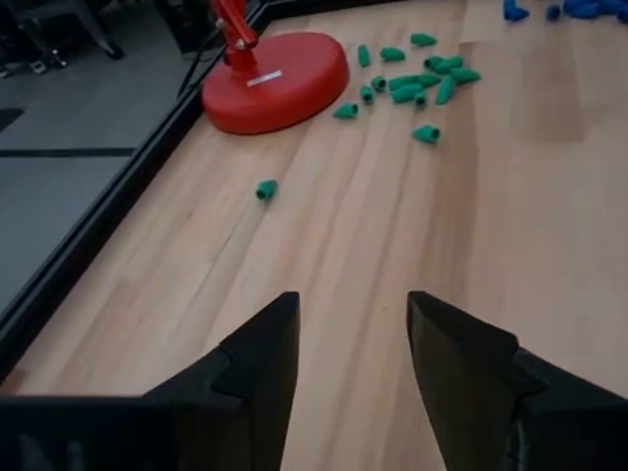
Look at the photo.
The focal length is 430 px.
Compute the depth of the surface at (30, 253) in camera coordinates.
Close to 1836 millimetres.

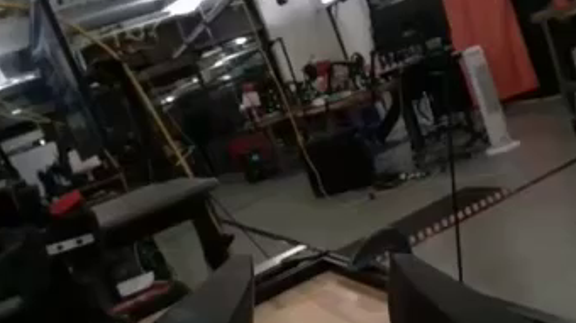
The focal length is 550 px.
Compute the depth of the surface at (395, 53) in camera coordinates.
Close to 4609 millimetres.

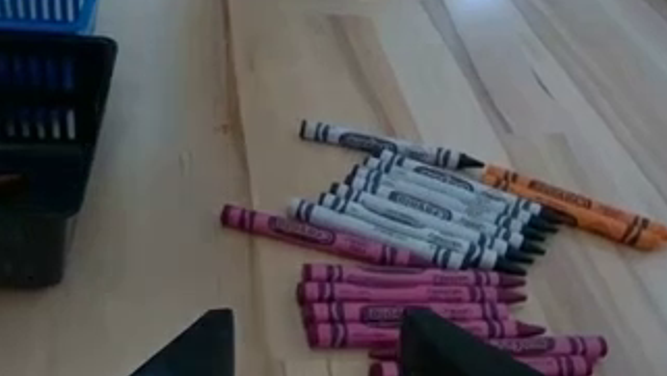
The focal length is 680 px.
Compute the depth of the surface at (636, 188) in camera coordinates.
Close to 357 millimetres.

